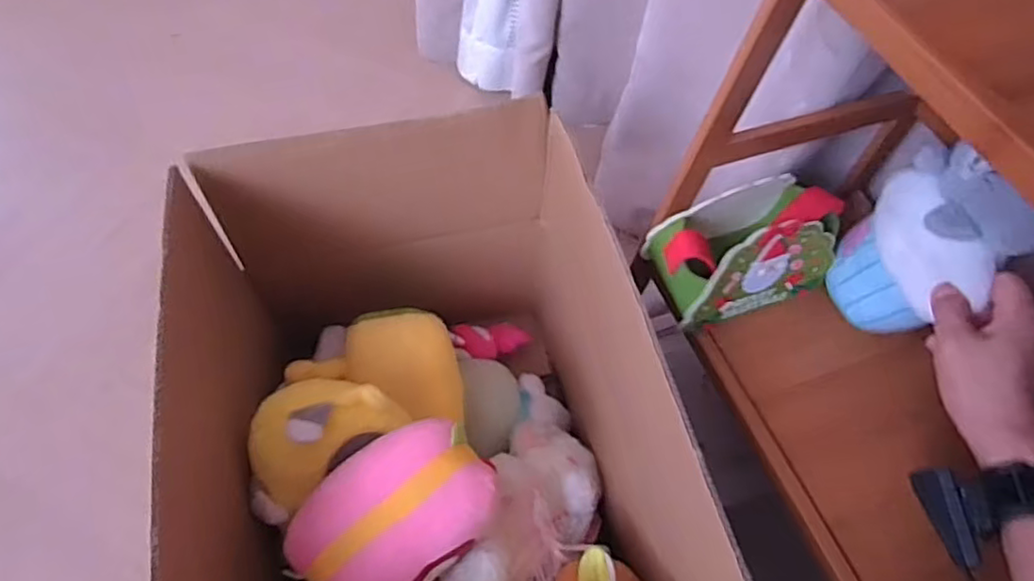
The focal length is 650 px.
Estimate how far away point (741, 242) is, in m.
0.578
